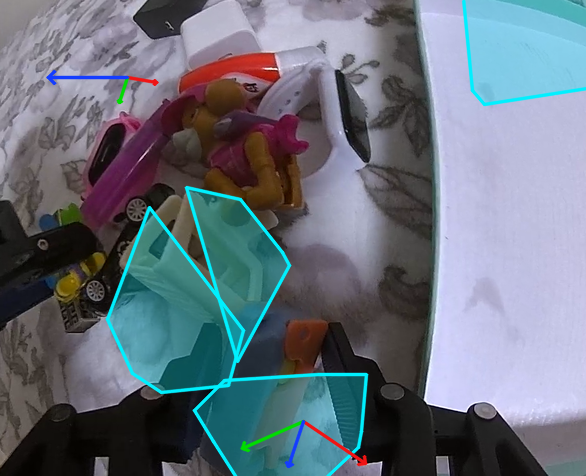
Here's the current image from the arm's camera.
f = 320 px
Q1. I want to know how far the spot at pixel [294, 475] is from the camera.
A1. 114 mm

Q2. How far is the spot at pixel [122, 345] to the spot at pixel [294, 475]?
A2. 111 mm

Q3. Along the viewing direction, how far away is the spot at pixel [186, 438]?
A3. 59 mm

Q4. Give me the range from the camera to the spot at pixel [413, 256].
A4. 123 mm

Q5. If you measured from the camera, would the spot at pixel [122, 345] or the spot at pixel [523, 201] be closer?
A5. The spot at pixel [523, 201]

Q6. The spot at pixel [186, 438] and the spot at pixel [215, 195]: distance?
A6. 82 mm

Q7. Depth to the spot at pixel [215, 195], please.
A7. 114 mm

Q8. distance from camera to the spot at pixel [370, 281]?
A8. 126 mm

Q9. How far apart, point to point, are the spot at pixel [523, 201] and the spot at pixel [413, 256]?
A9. 57 mm

